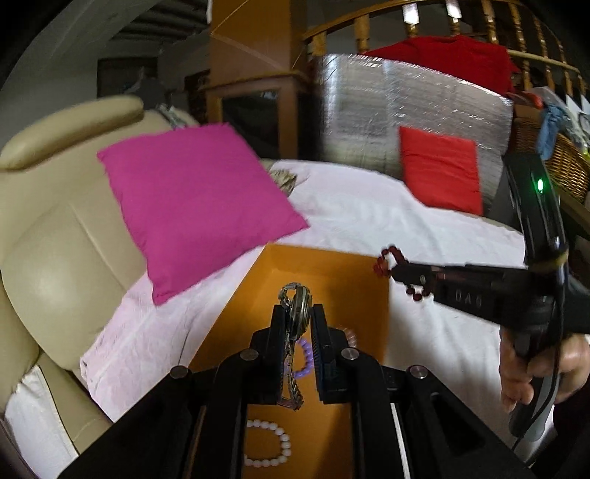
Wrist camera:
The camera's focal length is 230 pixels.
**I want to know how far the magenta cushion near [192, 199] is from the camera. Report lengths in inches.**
14.6 inches

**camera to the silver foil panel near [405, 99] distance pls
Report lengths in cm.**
75.9 centimetres

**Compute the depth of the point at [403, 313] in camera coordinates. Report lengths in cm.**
30.9 centimetres

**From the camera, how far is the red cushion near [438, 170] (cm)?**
75.9 centimetres

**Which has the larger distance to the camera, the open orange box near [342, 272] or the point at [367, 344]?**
the open orange box near [342, 272]

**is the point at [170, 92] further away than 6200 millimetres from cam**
no

